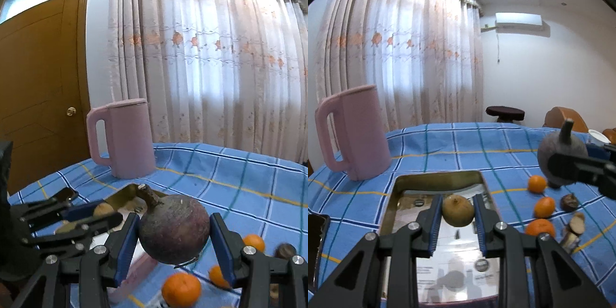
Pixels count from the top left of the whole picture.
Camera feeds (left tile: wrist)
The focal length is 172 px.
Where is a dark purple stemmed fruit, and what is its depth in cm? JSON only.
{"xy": [174, 229], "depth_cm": 9.4}
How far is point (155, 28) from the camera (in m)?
0.804
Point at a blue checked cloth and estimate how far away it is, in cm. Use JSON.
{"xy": [268, 191], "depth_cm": 34.2}
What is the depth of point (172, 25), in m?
0.838
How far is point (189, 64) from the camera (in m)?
1.000
